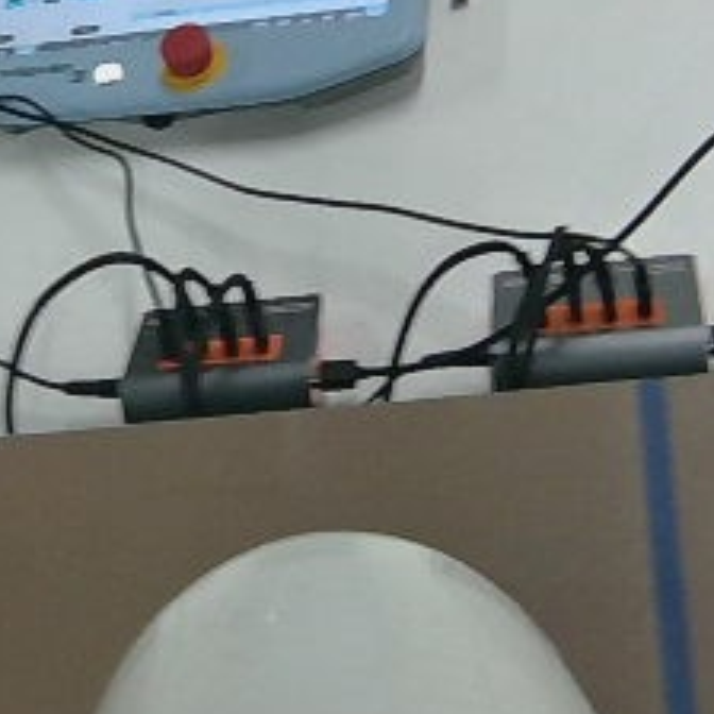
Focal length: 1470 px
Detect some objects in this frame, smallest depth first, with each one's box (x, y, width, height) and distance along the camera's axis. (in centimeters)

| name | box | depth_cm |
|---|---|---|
| gray connector box | [491, 255, 220, 137] | 64.5 |
| gray connector box | [121, 293, 201, 131] | 68.7 |

